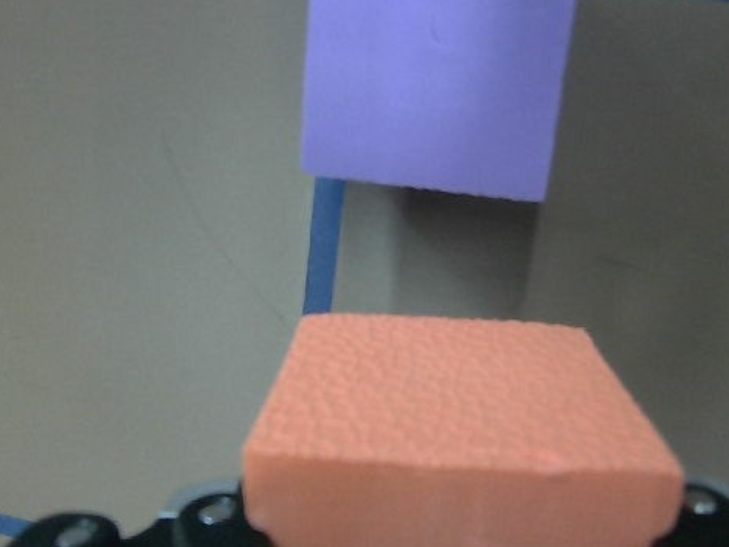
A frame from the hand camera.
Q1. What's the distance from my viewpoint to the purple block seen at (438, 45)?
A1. Approximately 16.3 cm.

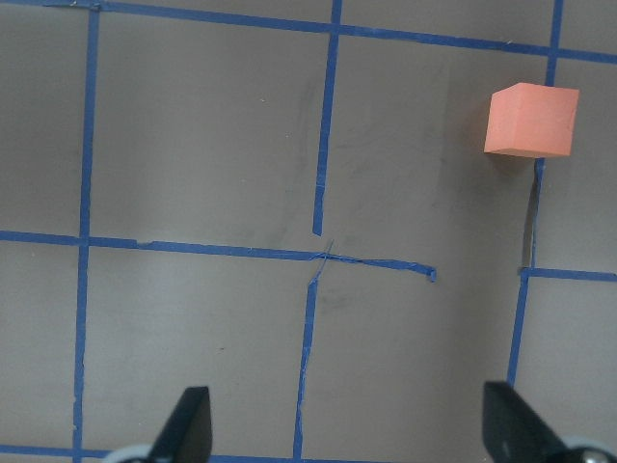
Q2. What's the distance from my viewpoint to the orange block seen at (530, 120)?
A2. Approximately 42.5 cm.

